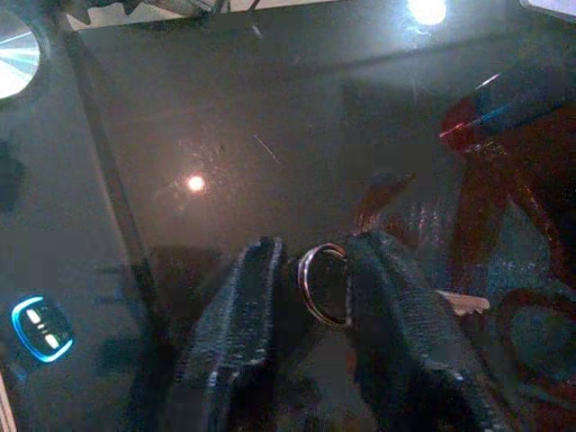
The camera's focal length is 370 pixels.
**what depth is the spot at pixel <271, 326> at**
It's roughly 7 cm from the lens.

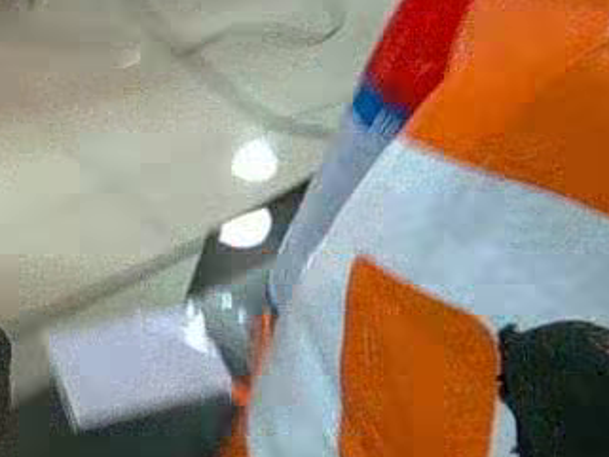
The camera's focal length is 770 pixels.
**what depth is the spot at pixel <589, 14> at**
It's roughly 15 cm from the lens.

